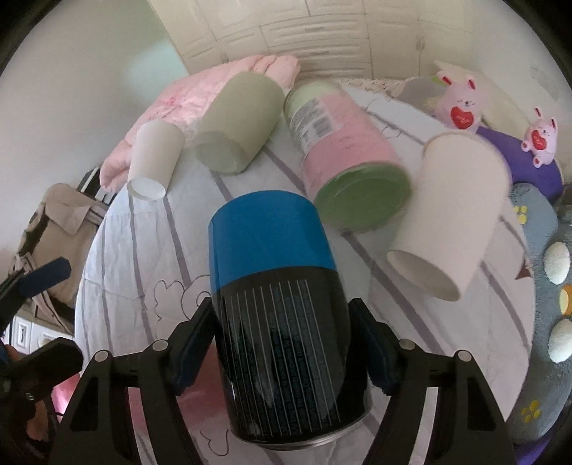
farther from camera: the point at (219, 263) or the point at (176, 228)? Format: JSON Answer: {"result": "point at (176, 228)"}
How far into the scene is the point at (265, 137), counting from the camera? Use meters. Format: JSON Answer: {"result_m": 0.209}
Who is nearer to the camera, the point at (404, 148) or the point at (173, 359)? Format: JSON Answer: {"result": "point at (173, 359)"}
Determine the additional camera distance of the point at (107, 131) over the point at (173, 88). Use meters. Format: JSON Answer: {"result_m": 0.616}
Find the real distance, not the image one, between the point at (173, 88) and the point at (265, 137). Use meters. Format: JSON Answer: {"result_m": 1.504}
